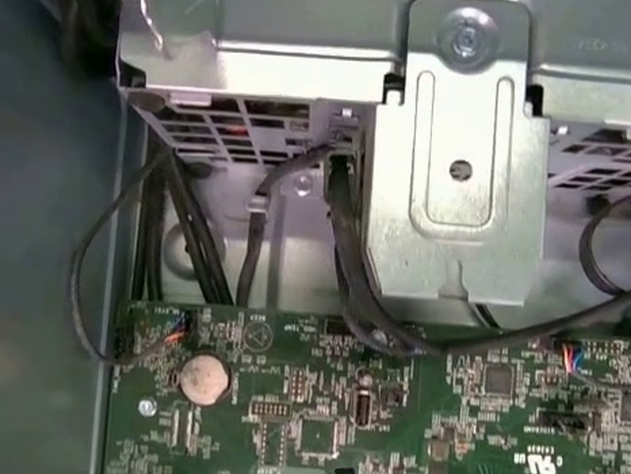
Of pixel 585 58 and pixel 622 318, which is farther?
pixel 622 318

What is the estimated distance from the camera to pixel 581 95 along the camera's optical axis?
154mm

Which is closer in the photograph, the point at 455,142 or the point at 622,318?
the point at 455,142

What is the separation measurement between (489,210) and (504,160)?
0.014 metres

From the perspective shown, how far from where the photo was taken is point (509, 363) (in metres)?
0.225

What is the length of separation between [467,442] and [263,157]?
0.146 metres

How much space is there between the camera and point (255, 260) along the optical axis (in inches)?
9.48

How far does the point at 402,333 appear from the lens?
18.0 cm

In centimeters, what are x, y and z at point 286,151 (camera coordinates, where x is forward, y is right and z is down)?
(21.2, -1.1, -3.3)

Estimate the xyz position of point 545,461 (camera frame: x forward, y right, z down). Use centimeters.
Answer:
(22.0, 9.6, 9.4)

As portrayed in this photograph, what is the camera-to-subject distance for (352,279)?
0.159 metres

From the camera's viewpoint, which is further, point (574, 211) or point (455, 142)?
point (574, 211)

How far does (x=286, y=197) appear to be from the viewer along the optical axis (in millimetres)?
244

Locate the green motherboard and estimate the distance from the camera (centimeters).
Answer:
(317, 412), 22.0 centimeters

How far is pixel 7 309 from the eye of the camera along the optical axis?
139mm

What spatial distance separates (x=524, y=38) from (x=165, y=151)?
0.135m

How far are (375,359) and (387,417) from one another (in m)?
0.025

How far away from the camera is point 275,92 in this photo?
0.503 ft
